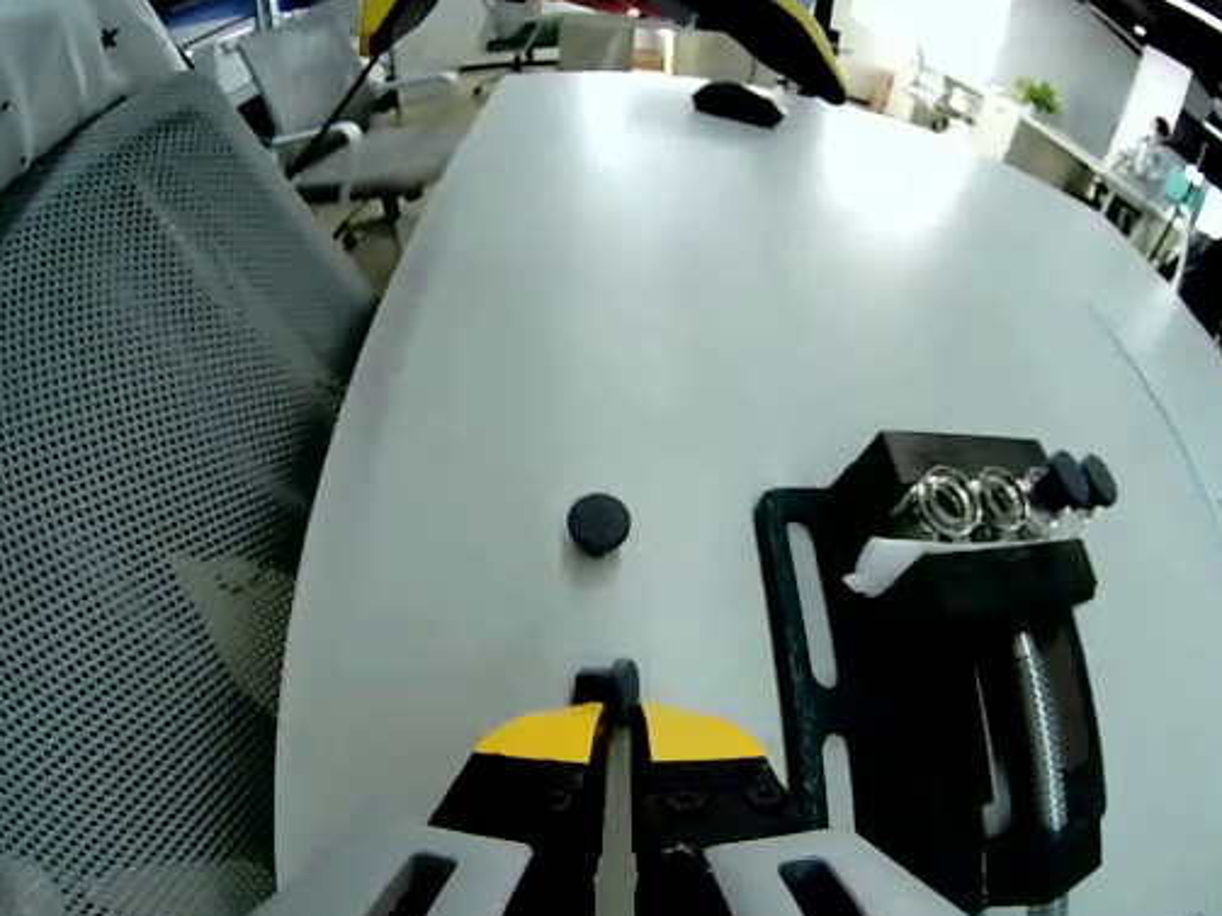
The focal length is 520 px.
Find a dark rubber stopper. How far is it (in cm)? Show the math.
Location: (596, 521)
Opposite edges: (585, 496), (612, 550)
Apparent span = √((612 - 585)² + (550 - 496)²) = 60 px
Physical span ≈ 1.8 cm
Depth = focal length × physical span / apparent span = 520 × 1.8 / 60 = 15.6 cm
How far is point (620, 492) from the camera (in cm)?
17.5
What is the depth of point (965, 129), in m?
2.596
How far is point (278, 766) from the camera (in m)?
0.113
